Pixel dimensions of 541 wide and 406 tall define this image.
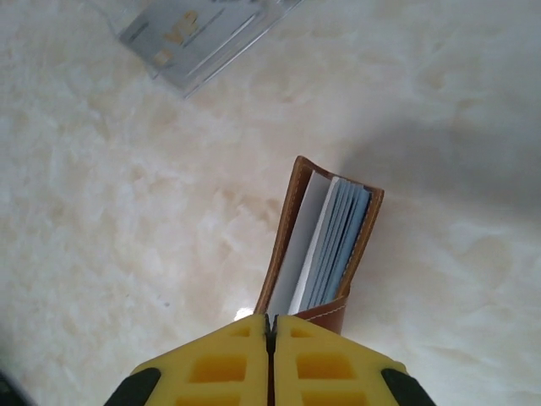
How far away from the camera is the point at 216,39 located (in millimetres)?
229

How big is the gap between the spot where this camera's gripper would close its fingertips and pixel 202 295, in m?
0.161

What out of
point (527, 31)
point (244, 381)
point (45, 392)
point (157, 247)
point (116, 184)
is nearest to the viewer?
point (244, 381)

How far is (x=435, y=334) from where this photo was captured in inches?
6.80

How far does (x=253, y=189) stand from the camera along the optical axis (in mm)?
227

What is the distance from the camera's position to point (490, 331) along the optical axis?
16.2 cm

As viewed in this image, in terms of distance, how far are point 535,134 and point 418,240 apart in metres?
0.073

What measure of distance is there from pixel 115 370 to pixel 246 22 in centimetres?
29.6

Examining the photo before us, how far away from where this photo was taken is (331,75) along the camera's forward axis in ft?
0.668

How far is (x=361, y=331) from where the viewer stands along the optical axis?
19.0 cm

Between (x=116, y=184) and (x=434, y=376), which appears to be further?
(x=116, y=184)

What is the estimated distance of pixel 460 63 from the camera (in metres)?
0.171

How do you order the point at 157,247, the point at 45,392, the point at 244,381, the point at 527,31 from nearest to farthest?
the point at 244,381 < the point at 527,31 < the point at 157,247 < the point at 45,392

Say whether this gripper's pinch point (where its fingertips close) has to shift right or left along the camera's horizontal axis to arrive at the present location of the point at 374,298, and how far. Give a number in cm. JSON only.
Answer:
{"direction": "right", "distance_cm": 5.8}

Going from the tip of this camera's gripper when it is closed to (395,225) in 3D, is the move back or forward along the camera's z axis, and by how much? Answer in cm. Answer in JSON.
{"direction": "forward", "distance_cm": 9.1}

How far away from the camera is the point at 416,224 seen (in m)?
0.179

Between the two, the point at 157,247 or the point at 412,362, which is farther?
the point at 157,247

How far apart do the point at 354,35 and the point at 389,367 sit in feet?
0.630

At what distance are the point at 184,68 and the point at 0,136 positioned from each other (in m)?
0.296

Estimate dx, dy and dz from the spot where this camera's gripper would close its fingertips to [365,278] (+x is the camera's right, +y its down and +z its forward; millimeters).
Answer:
(54, 6, 97)

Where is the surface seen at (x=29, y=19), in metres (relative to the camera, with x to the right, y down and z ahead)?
(-0.269, -0.209, 0.367)

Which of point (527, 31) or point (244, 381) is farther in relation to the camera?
point (527, 31)

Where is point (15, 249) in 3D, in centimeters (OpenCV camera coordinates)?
(-28.3, 4.7, 36.4)

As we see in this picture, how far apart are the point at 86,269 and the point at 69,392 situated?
0.119 metres

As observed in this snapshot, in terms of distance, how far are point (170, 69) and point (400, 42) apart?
15.6cm

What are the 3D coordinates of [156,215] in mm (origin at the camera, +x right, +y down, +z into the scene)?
(-92, 7, 267)

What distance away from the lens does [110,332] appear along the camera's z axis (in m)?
0.288
